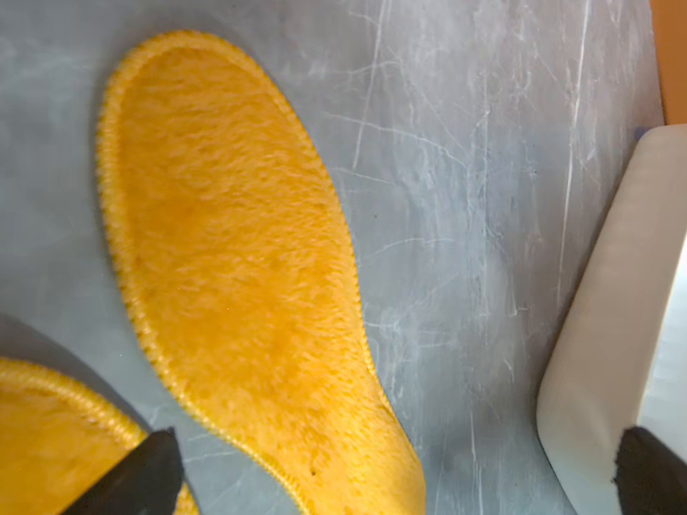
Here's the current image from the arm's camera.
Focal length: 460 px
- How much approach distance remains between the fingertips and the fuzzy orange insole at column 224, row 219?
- Around 6.4 cm to go.
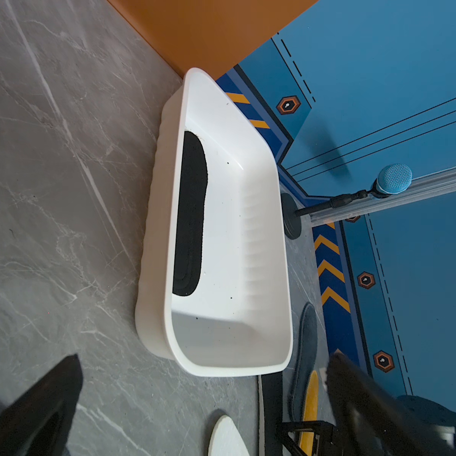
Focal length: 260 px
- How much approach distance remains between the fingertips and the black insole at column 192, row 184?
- Around 29.2 cm to go.
